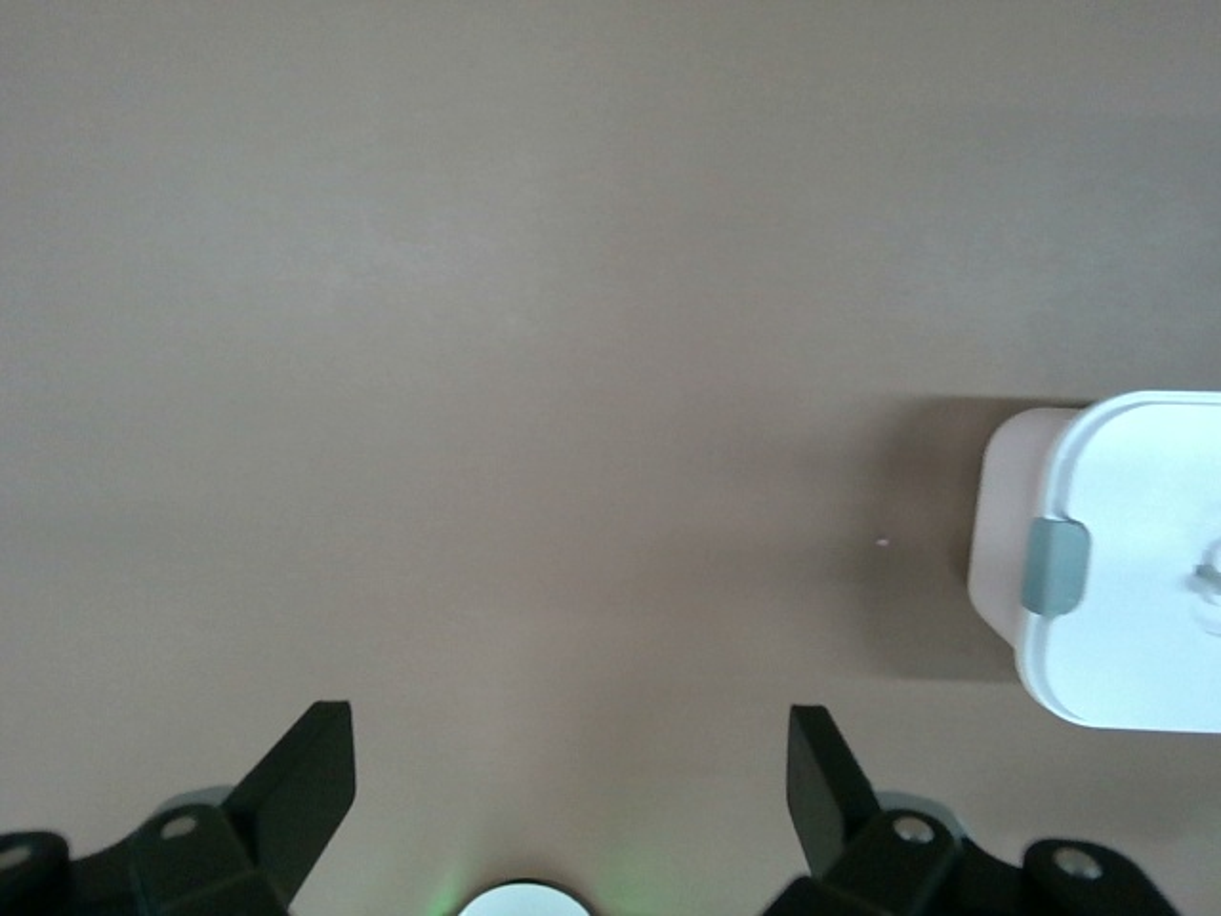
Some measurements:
physical length of the grey side clip - 6.7 cm
distance camera to the grey side clip - 48.4 cm
